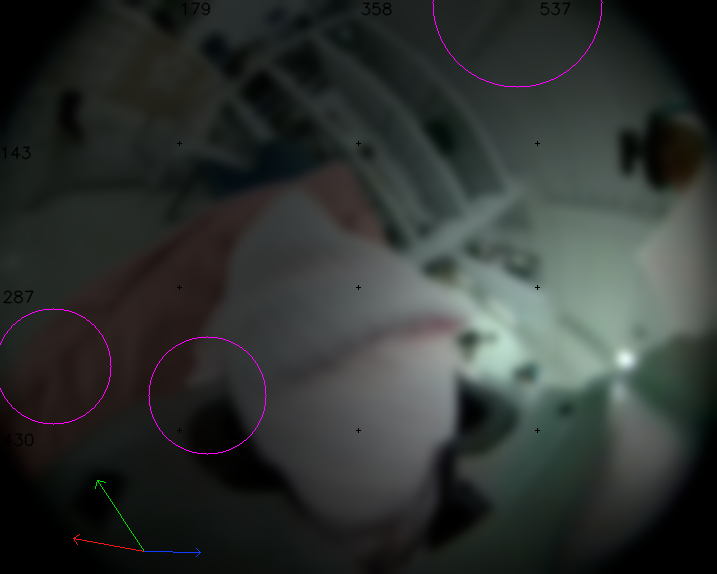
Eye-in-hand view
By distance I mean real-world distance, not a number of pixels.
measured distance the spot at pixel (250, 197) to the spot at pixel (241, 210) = 0.024 m.
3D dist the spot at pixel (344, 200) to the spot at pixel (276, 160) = 0.769 m.
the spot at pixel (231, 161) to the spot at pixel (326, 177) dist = 1.632 m.
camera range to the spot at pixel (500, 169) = 0.819 m.
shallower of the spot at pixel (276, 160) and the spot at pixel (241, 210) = The spot at pixel (241, 210).
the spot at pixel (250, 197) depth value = 0.200 m.
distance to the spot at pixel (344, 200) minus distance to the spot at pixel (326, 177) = 0.045 m.
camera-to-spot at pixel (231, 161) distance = 1.112 m.
